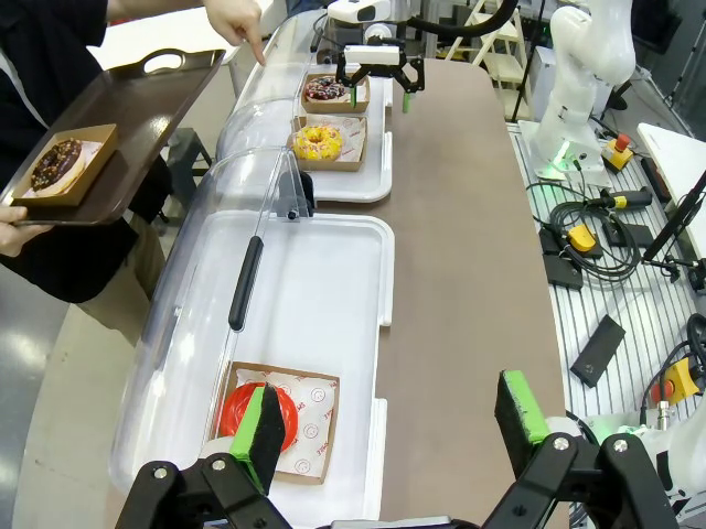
Along the camera's viewing axis, the point at (455, 216) is 64.5cm out.
The camera sees the point at (464, 414) at a depth of 47.0cm.
Of the point at (36, 402) and the point at (653, 459), the one nearer the lens is the point at (653, 459).
Measured from the camera, the point at (387, 315) is 51.6cm away.
Measured from the camera, the point at (643, 60) is 289.2cm away.
A string stretched from the point at (36, 402) to the point at (570, 35) would measure 221.4cm.
As far as I can tell, the point at (570, 35) is 66.2cm from the camera.
